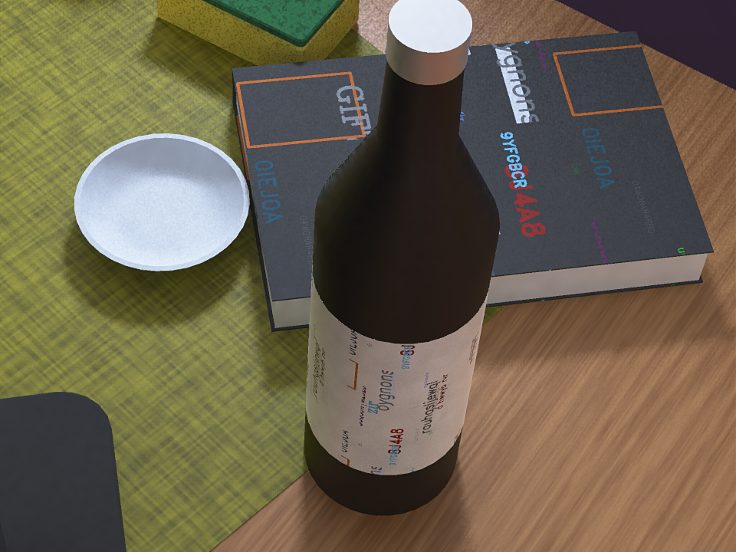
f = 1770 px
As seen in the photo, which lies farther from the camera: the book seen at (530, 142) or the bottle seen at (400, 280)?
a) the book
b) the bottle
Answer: a
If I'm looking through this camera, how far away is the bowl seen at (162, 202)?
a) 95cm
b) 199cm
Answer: a
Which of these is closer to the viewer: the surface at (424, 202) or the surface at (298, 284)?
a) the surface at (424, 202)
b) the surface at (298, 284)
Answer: a
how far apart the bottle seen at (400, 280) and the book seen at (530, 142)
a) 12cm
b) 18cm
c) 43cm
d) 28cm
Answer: d
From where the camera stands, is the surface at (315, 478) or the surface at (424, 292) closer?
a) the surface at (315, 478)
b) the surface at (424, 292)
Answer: b
